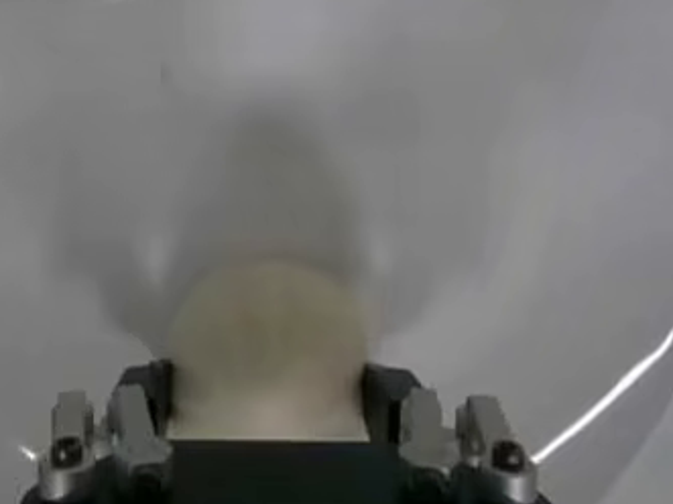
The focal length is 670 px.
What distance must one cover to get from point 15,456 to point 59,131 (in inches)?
4.67

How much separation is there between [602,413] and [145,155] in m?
0.197

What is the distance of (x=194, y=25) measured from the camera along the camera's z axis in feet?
0.797

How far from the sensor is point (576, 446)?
267mm

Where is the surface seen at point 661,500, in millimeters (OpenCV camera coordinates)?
(122, 95, 281)

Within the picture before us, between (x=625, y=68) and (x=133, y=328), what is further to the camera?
(x=625, y=68)

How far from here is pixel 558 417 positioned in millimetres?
267

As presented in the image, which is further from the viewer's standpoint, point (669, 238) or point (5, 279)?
point (669, 238)

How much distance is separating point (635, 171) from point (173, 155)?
0.176 m

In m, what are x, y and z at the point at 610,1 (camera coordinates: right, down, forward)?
(0.102, -0.095, 0.264)

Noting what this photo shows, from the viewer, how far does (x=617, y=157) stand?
0.888ft

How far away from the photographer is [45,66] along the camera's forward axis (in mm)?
229

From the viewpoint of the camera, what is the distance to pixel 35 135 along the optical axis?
0.229 metres

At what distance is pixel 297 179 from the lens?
0.826 feet

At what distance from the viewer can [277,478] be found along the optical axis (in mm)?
154

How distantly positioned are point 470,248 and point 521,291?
2.5 cm

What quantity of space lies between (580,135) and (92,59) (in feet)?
0.615

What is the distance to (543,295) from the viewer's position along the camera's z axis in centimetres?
26.8

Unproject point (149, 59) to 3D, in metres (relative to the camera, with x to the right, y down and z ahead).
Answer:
(-0.070, -0.072, 0.240)

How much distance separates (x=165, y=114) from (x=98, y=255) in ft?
0.191

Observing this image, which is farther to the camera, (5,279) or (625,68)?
(625,68)
